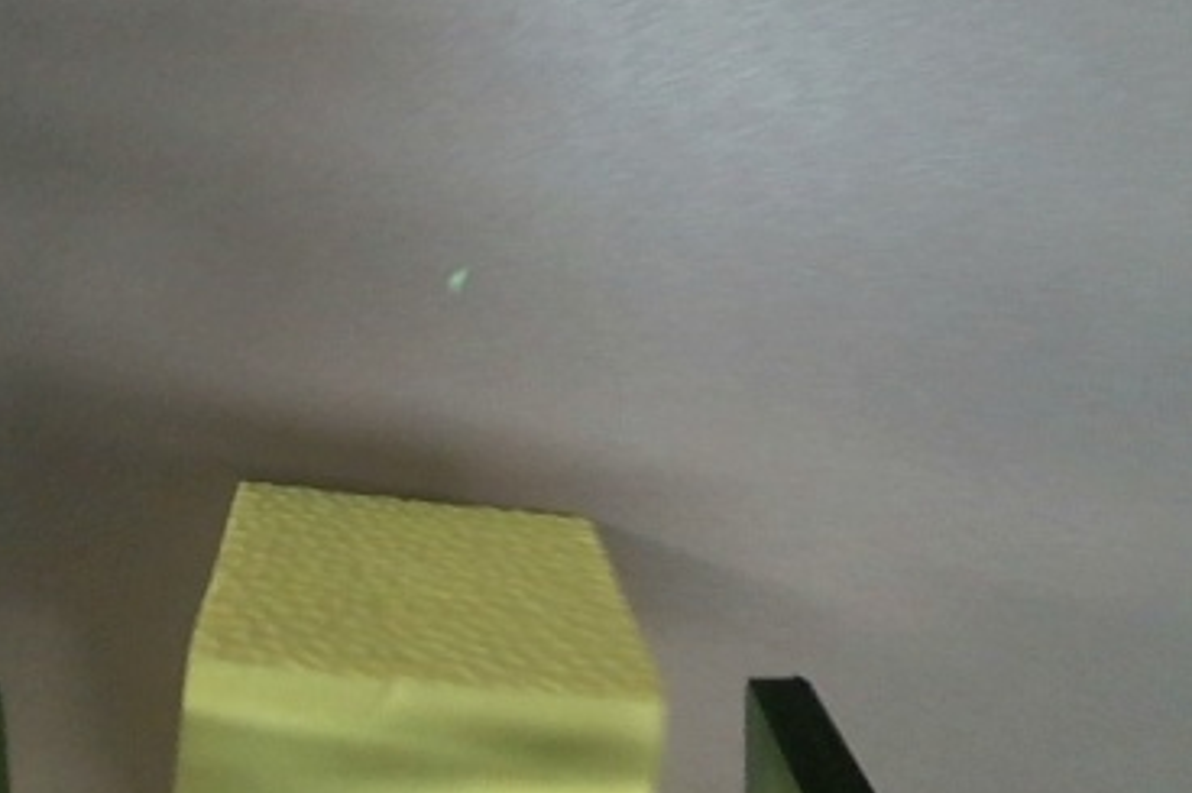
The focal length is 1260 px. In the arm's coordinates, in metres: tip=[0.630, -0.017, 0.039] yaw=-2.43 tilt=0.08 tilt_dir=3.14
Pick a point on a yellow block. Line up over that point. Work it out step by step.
Yellow block: at (416, 755)
Going straight down, the gripper lands at: (378, 697)
Offset right in the image ≈ 0.005 m
Offset up in the image ≈ 0.002 m
Image right, in the arm's axes = (cos(yaw), sin(yaw)) = (cos(-2.43), sin(-2.43)) = (-0.757, -0.653)
Image up, in the arm's axes = (-sin(yaw), cos(yaw)) = (0.653, -0.757)
Move = offset right · image right + offset up · image up = 0.005 · (-0.757, -0.653) + 0.002 · (0.653, -0.757) = (-0.002, -0.005) m
New position = tip + move = (0.630, -0.017) + (-0.002, -0.005) = (0.628, -0.022) m
Distance to move = √((-0.002)² + (-0.005)²) = 0.005 m
Already lined up (within 0.02 m)? 0.005 < 0.02, so yes
